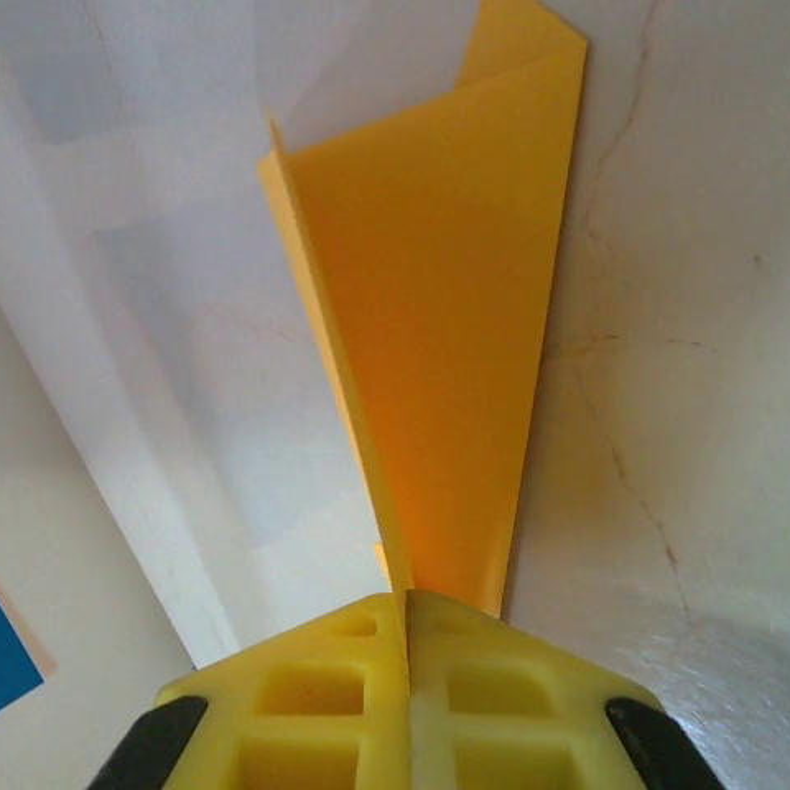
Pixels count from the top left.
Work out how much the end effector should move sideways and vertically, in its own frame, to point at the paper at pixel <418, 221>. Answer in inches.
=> right: 0.1 inches / up: 2.0 inches
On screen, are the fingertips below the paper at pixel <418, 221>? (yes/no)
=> yes
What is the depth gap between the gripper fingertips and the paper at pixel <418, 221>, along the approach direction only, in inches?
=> 1.2 inches
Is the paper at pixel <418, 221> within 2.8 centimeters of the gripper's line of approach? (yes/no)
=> no
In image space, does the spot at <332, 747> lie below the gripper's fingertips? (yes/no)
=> yes
